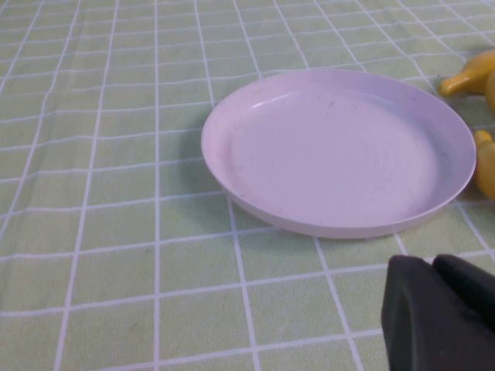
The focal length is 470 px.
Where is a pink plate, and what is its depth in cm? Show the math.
Location: (340, 151)
Endpoints: (201, 140), (474, 167)
Span in pixels = sqrt((474 - 201)^2 + (167 - 140)^2) = 274 px
True span ≈ 17.7 cm
Depth = focal length * true span / span in pixels = 470 * 17.7 / 274 = 30.4 cm
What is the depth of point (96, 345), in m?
0.23
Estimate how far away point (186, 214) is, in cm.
30.0
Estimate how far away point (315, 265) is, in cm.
26.4
